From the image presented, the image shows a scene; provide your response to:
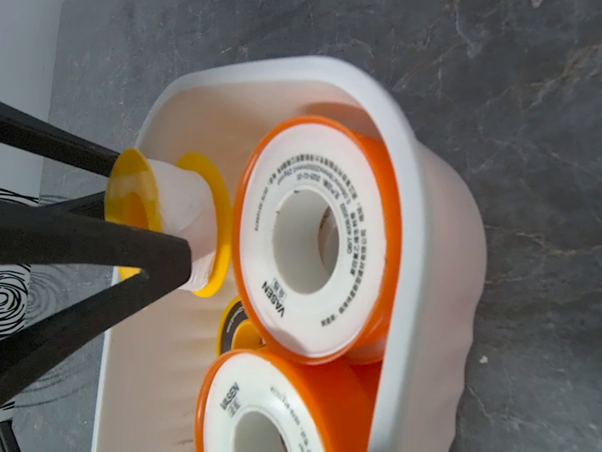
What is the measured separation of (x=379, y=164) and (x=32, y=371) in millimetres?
115

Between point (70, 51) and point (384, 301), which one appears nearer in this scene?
point (384, 301)

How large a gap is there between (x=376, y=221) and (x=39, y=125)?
136mm

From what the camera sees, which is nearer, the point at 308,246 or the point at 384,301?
the point at 384,301

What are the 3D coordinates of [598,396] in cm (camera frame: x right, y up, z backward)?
(8.8, -4.7, -10.4)

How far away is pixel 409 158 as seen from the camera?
8.7 cm

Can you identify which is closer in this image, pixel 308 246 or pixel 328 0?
pixel 308 246

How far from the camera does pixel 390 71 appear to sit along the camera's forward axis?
17.7 cm

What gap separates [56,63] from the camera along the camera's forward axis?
0.586 metres

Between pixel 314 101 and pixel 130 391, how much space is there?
6.51 inches

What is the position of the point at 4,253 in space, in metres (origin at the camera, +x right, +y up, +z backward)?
(-0.072, -0.007, -0.115)

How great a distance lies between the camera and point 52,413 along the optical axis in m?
0.496

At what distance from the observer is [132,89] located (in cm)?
39.3

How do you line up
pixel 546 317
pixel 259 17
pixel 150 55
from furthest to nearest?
pixel 150 55
pixel 259 17
pixel 546 317

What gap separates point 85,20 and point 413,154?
0.527 meters

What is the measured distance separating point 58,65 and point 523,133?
1.968ft

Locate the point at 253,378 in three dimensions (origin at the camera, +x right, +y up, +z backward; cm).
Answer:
(-1.5, -4.8, -13.9)

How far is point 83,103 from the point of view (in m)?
0.496

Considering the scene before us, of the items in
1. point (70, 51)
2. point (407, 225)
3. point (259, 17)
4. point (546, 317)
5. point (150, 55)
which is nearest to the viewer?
point (407, 225)

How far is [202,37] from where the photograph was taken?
30.4cm

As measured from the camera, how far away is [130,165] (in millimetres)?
166

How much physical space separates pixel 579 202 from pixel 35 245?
154mm

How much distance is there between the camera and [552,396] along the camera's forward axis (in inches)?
4.47
